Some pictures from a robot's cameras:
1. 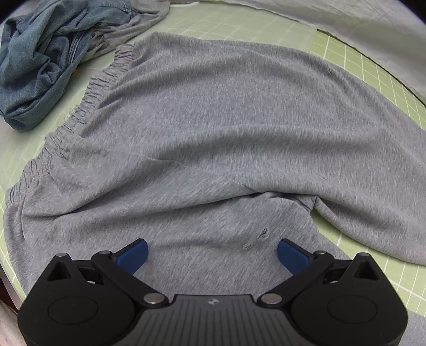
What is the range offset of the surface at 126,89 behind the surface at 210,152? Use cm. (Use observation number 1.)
3.0 centimeters
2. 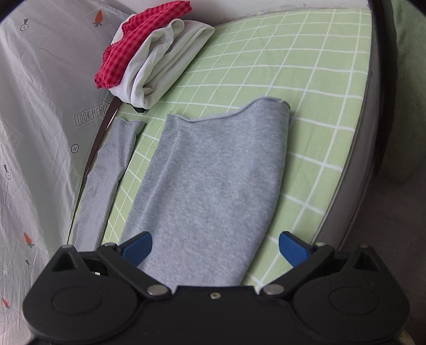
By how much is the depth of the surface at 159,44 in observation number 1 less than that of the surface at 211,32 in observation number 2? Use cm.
11.5 centimeters
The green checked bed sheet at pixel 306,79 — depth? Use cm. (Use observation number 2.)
18.1 centimeters
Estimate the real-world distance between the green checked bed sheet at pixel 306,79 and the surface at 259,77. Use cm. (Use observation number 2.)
6.8 centimeters
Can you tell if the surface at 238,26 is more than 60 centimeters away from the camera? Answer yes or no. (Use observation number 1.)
No
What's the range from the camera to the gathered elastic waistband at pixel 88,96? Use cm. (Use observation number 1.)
19.6 centimeters
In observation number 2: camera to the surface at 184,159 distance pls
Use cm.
25.6 centimeters
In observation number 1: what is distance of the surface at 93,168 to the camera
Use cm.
17.3 centimeters
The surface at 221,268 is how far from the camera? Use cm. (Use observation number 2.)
16.9 centimeters
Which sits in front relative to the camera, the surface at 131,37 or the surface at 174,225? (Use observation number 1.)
The surface at 174,225
